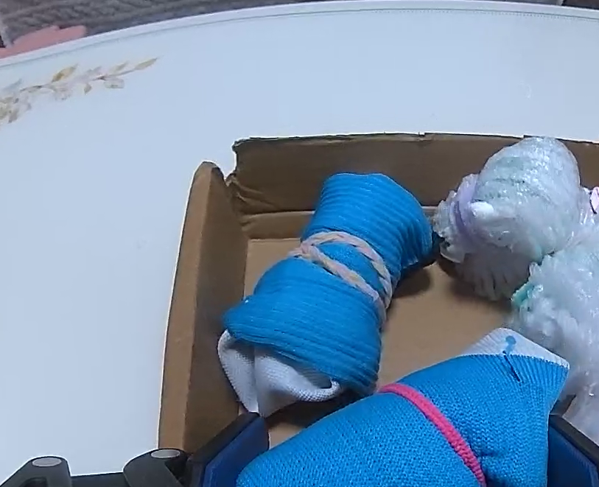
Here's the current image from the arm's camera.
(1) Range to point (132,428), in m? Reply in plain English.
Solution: That's 0.198 meters.
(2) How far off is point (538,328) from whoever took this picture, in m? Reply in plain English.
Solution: It's roughly 0.163 meters from the lens.
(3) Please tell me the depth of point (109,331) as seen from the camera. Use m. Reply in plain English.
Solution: Approximately 0.226 meters.
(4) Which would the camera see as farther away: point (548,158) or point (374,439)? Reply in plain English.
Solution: I think point (548,158).
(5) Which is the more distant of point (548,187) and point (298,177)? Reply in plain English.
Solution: That's point (298,177).
